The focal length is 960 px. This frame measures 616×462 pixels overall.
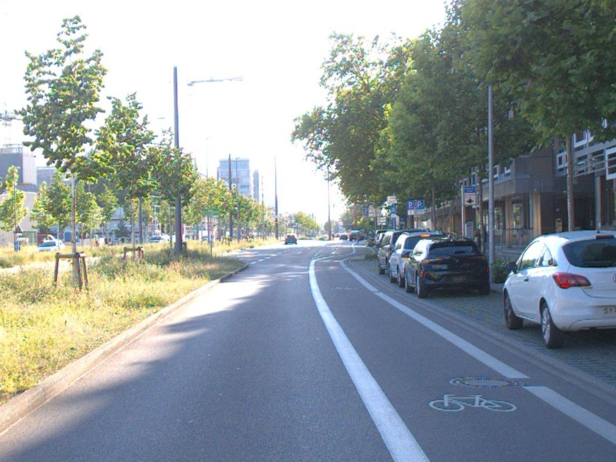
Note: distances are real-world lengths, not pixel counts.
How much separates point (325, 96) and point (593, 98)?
54.6 meters

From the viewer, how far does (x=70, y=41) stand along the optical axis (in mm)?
21717

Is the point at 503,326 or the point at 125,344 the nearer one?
the point at 125,344

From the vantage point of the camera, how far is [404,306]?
2158cm

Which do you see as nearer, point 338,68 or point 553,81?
point 553,81

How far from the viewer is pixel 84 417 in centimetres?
832

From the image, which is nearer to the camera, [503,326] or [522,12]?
[503,326]

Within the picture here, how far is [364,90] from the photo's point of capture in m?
77.8

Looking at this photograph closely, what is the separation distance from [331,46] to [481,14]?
56.2 meters

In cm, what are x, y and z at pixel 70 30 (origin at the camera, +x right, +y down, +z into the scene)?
(-549, -441, 2194)

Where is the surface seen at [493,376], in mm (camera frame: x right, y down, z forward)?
(2087, 1560, 10795)

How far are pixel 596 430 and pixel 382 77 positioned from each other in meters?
71.3

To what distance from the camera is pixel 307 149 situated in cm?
7952

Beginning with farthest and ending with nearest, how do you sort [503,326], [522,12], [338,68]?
[338,68] → [522,12] → [503,326]

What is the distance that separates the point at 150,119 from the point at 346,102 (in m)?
43.7

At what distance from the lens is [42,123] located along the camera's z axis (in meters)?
21.1

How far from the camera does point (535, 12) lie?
21.1 m

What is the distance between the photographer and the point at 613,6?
12.7 metres

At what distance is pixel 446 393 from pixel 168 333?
698 centimetres

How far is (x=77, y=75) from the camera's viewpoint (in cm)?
2129

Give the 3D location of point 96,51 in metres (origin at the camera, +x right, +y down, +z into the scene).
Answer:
(-4.74, -3.84, 21.29)

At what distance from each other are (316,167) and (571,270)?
67.1 meters

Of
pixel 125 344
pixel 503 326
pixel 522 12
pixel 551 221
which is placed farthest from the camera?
pixel 551 221
